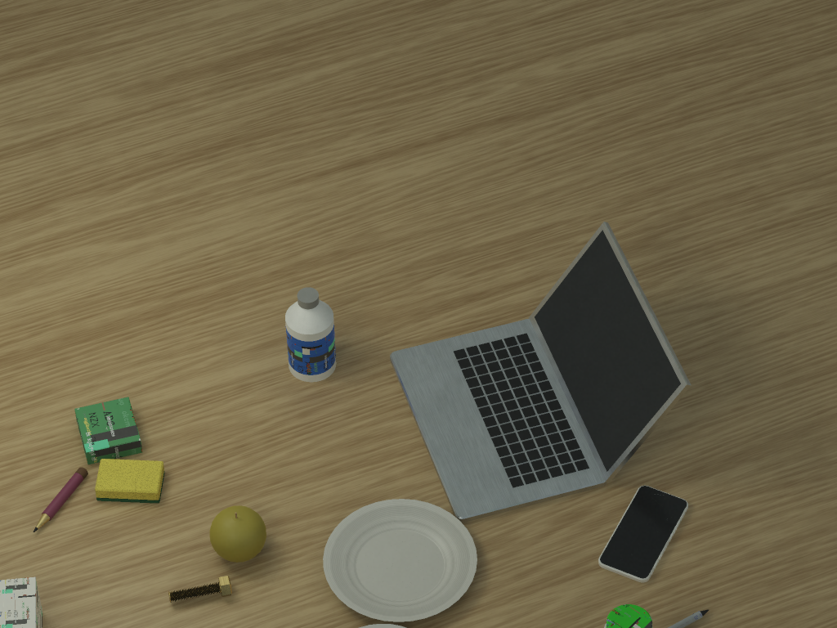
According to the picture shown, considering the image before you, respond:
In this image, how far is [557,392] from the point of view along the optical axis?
12.399ft

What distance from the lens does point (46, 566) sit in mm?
3599

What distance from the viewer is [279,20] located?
4.343m

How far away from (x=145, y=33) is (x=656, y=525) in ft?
4.176

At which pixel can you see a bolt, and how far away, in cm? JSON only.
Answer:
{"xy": [197, 591], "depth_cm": 354.6}

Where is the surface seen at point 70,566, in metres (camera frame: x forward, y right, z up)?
(3.598, -0.467, -0.338)

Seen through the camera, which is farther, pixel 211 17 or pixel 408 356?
pixel 211 17

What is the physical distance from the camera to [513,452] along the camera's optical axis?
12.153 ft

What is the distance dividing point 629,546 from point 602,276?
398mm

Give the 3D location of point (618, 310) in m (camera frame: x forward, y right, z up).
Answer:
(3.714, 0.277, 0.005)

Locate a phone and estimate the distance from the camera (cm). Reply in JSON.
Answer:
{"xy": [643, 534], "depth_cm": 361.0}

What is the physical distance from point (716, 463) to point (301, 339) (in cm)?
60.2

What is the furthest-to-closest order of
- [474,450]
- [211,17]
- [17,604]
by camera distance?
1. [211,17]
2. [474,450]
3. [17,604]

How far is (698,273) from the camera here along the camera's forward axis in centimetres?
394.7

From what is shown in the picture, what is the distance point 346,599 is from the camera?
353.4cm

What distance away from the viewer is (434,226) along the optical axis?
13.193 ft

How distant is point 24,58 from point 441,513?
1.154 meters

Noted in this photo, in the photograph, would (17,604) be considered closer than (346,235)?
Yes

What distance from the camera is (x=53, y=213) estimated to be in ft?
13.292
